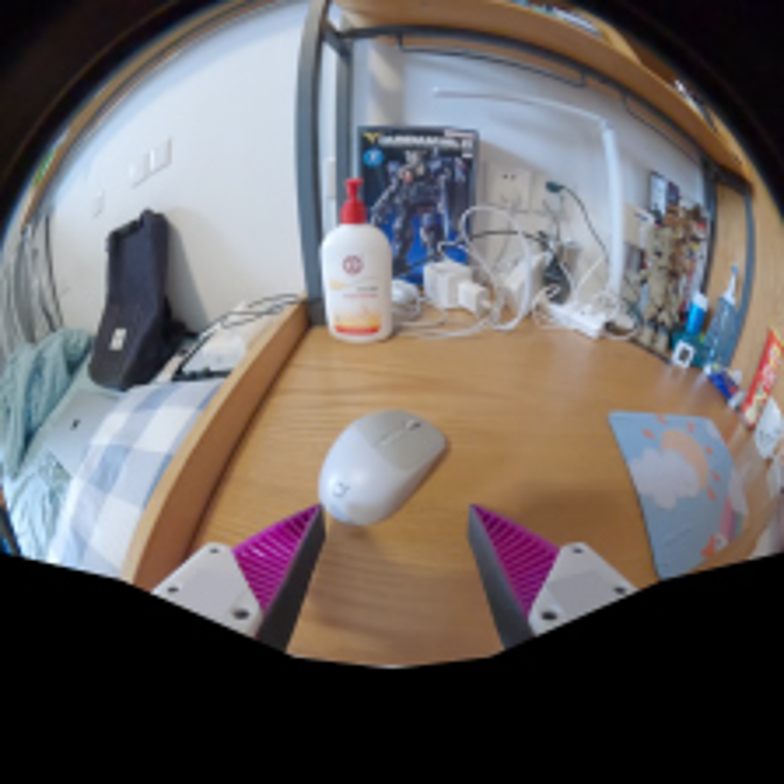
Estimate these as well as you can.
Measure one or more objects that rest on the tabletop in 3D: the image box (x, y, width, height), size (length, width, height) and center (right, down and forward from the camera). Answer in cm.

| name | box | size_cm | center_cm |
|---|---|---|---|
| white computer mouse | [318, 410, 130, 115] | [9.5, 6.3, 3.6] | [-0.8, 5.7, 22.3] |

